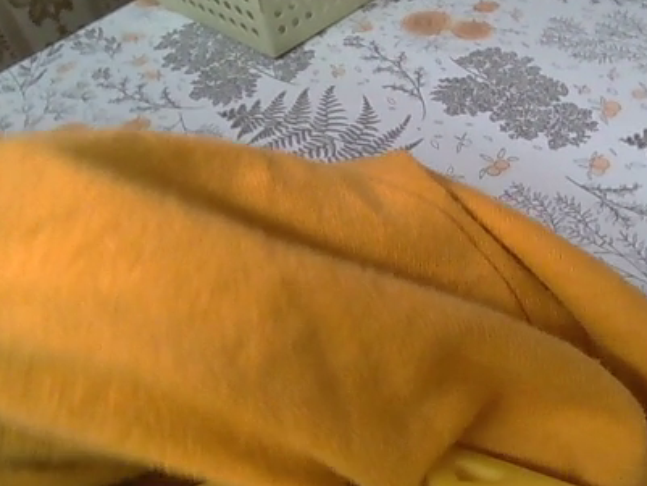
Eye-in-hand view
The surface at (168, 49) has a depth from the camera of 56.0 centimetres.
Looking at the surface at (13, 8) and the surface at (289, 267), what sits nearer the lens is the surface at (289, 267).
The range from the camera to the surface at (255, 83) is 50.2 centimetres.
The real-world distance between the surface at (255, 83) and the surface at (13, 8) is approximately 30.4 centimetres.
